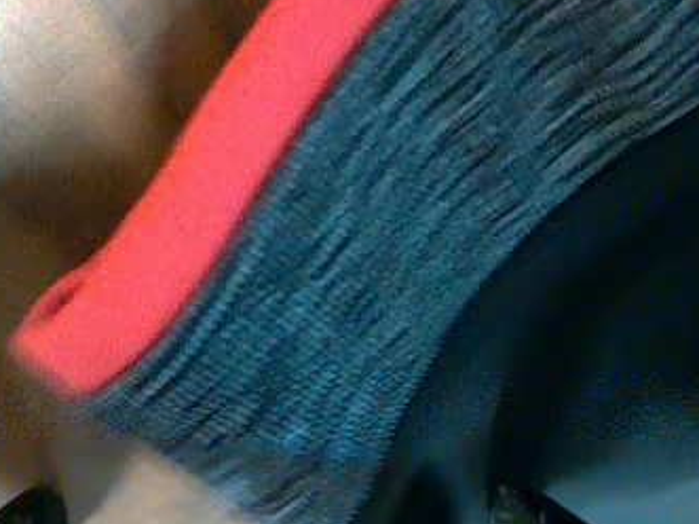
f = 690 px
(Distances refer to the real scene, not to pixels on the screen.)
Question: Could you work out the distance between the spot at (210, 178) and the spot at (174, 282)? Round it.
Answer: Best guess: 0.01 metres.

Question: What's the distance from my viewpoint to the spot at (174, 282)? Round it.
Answer: About 0.07 metres.

Question: in the picture how much farther away the spot at (64, 478) is than the spot at (134, 43)
Round it.
Answer: Approximately 0.02 metres.

Question: Using depth, how far is the spot at (341, 24) from the spot at (134, 43)? Round it.
Answer: I'd say 0.02 metres.

